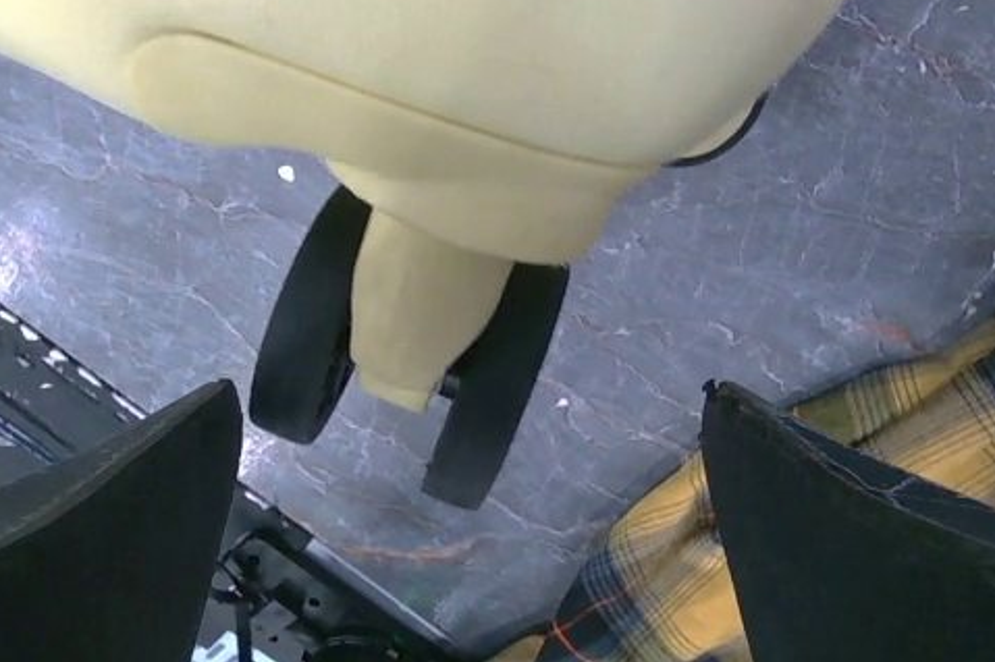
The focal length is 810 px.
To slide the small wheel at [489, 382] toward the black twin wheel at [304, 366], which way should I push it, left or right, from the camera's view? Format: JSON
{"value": "left"}
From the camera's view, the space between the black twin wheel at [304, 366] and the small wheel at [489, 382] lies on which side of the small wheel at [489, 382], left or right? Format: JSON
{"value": "left"}
